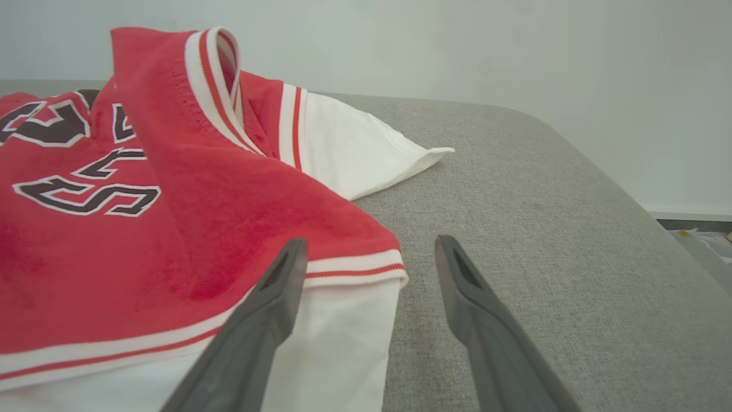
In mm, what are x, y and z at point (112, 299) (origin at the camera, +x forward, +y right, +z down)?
(136, -107, 39)

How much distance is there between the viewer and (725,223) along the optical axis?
78.2 cm

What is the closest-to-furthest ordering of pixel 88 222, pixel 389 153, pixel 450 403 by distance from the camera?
pixel 450 403, pixel 88 222, pixel 389 153

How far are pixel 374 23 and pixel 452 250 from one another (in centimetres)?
50.0

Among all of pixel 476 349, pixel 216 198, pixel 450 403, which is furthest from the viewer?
pixel 216 198

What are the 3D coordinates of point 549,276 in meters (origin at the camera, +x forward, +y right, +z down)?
(0.178, 0.107, 0.040)

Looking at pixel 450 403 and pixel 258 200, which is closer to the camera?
pixel 450 403

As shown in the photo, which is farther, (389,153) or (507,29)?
(507,29)

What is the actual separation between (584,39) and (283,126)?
562 millimetres

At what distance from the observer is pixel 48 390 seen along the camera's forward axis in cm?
10.6

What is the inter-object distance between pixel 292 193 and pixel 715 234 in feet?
3.938

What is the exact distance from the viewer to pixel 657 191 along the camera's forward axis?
0.719 metres

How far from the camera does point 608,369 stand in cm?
13.7

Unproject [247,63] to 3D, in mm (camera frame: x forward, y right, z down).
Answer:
(529, -183, -220)

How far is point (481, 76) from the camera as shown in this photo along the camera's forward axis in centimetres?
55.6

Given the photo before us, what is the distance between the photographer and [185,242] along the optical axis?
138 mm

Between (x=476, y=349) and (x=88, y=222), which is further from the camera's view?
(x=88, y=222)

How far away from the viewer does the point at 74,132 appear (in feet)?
0.689

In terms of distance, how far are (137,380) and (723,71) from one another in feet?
3.074

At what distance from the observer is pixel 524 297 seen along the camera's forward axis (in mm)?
163

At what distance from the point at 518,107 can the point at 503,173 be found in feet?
1.289

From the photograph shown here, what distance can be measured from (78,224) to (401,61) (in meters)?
0.487

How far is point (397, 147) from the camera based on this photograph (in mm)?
250
